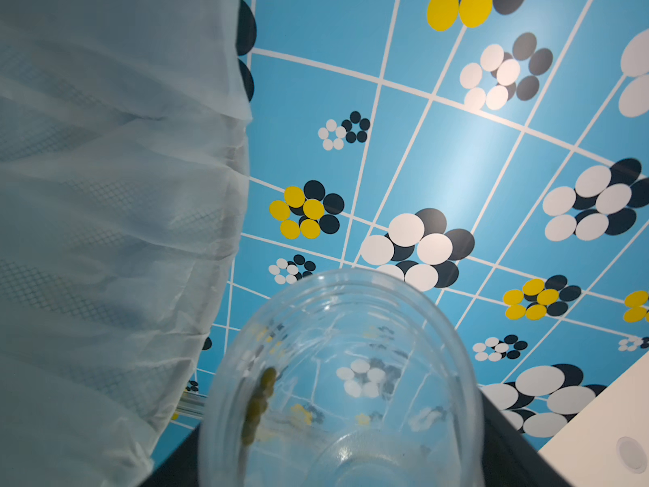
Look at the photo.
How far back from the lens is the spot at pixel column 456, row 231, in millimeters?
about 391 mm
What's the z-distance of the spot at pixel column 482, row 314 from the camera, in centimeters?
about 45.8 cm
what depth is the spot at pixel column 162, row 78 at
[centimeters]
about 13.1 cm
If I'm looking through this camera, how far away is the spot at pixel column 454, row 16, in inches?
about 10.8 in
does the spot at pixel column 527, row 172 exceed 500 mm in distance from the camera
nope
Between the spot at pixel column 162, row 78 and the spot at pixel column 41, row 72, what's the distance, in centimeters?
about 6.5 cm
